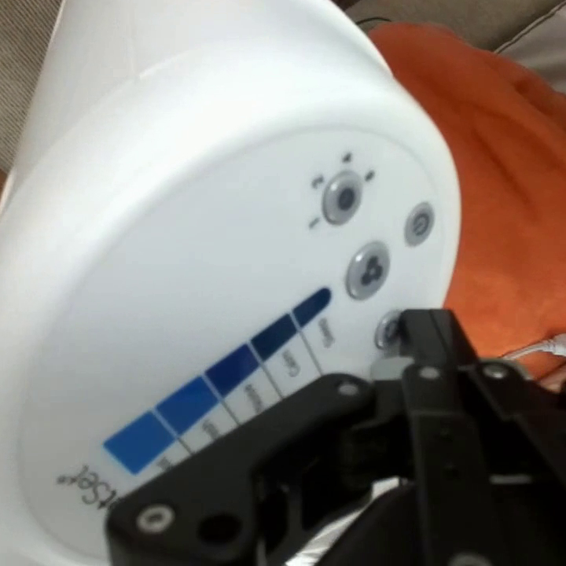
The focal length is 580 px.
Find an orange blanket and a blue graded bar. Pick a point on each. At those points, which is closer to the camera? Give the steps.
Orange blanket: pixel (564, 171), depth ≈ 50.3 cm
Blue graded bar: pixel (145, 439), depth ≈ 12.7 cm
Depths: 12.7 < 50.3
Closer to the camera: blue graded bar
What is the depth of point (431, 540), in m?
0.07
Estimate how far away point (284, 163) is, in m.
0.12
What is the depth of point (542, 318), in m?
0.55
